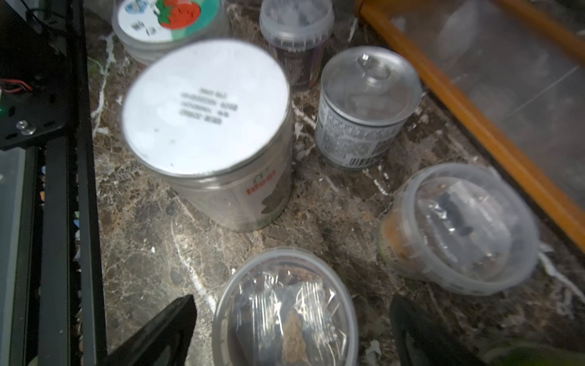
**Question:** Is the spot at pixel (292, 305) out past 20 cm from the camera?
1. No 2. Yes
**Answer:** 1.

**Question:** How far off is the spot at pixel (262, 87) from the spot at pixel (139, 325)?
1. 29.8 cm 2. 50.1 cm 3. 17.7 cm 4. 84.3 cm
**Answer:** 3.

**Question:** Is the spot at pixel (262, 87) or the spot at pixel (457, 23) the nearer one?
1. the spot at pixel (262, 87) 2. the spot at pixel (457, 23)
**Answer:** 1.

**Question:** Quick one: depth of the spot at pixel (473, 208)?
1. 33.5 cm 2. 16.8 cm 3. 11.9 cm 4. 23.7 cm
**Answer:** 3.

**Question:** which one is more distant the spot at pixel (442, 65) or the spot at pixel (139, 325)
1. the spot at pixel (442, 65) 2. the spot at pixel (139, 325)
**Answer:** 1.

